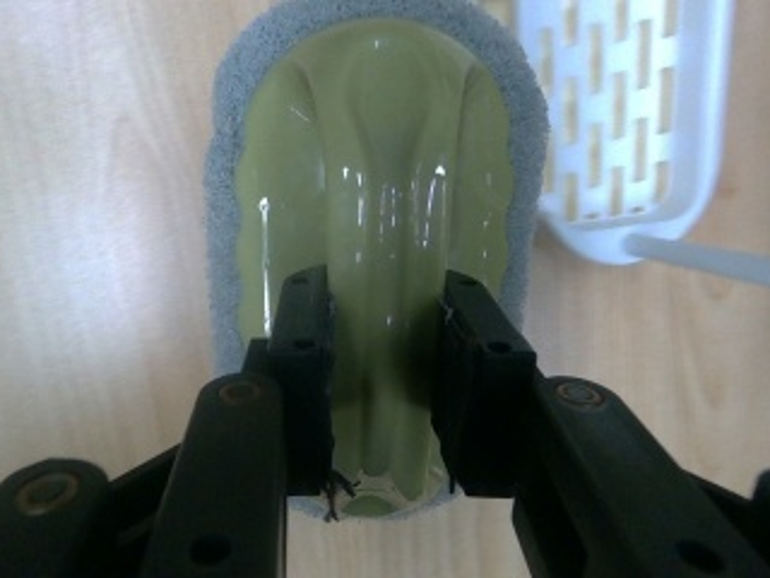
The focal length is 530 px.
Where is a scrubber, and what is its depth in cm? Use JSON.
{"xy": [378, 148], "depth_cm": 8.0}
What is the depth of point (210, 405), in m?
0.07
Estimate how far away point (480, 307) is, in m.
0.09
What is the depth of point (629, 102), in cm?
18.2
